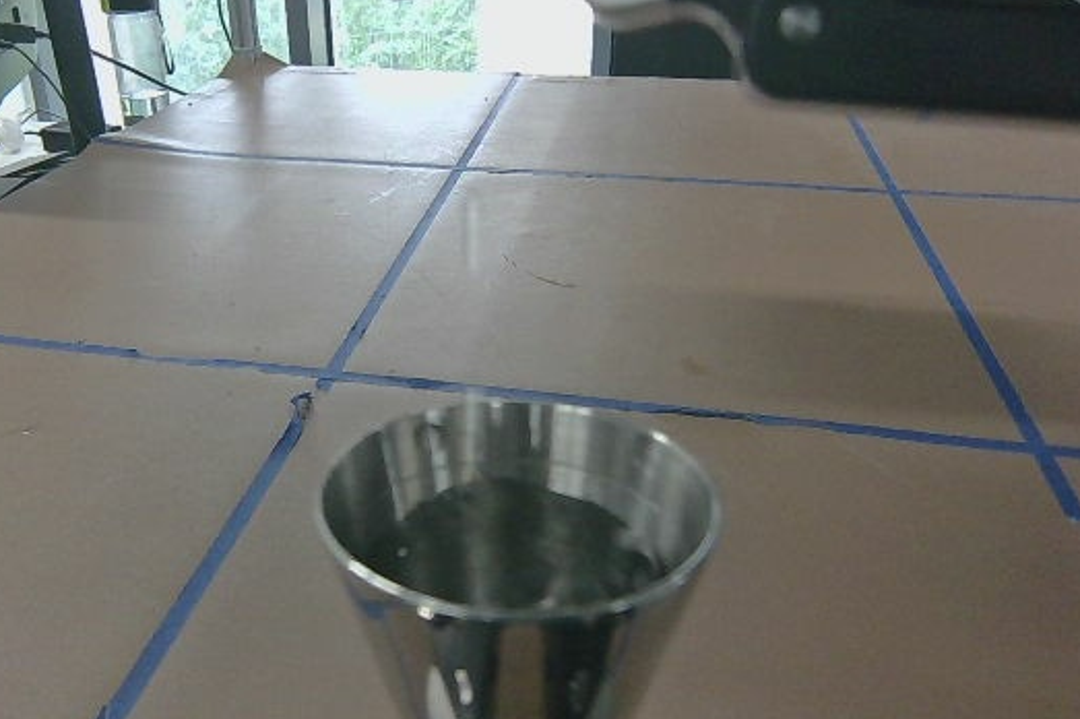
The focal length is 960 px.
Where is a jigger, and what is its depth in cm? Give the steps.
Location: (513, 631)
Opposite edges: (347, 592), (688, 592)
Size in the image = 688 − 347 = 341 px
Physical size ≈ 6.4 cm
Depth = focal length × physical size / size in the image = 960 × 6.4 / 341 = 18.0 cm
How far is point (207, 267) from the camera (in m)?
0.746
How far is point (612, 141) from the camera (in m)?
1.015
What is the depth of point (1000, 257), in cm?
73.0
